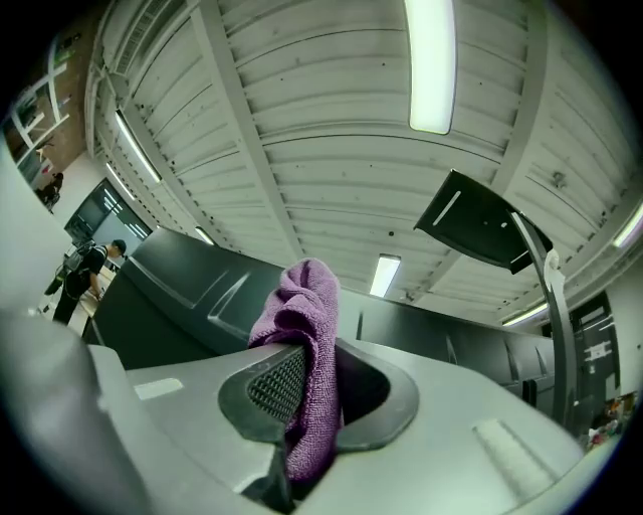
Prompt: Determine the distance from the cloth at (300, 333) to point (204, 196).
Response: 2885 mm

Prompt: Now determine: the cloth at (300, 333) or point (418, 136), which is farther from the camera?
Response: point (418, 136)

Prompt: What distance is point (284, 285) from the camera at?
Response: 128 mm

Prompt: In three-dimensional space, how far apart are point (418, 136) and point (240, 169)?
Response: 1720 mm

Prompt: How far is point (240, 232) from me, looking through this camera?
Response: 2582 mm

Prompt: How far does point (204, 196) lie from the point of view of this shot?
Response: 2000 mm

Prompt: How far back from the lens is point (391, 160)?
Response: 986 mm

